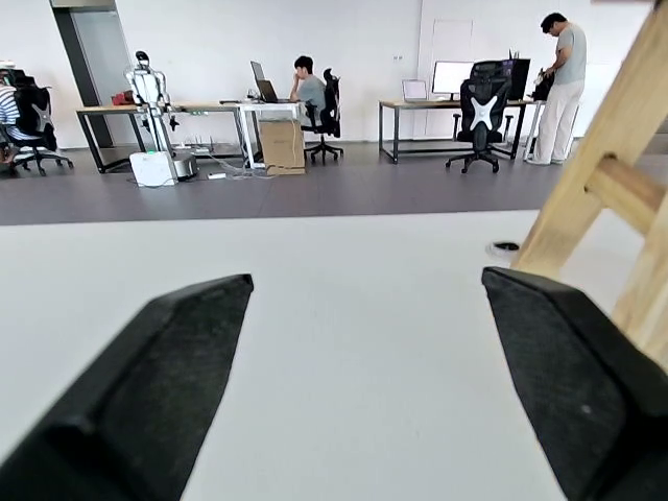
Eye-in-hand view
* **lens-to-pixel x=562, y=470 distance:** 6.4 cm
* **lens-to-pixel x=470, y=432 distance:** 19.3 cm
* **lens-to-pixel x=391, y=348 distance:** 26.1 cm
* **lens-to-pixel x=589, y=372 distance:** 5.7 cm
